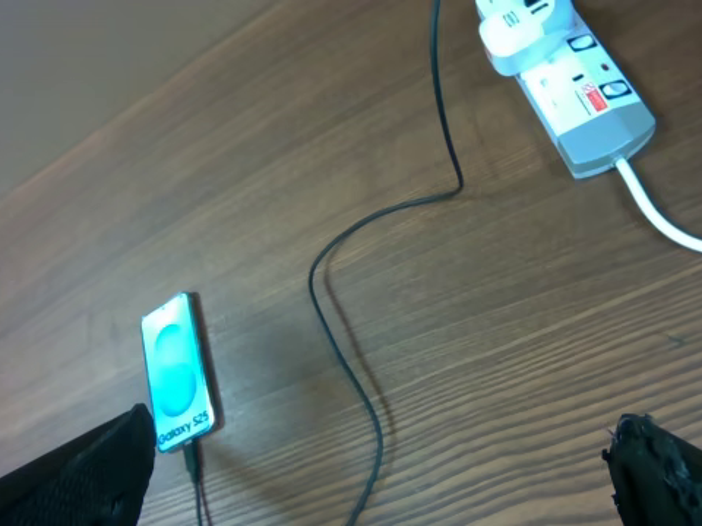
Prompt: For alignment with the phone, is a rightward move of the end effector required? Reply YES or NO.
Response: NO.

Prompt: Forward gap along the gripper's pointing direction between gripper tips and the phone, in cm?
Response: 29.3

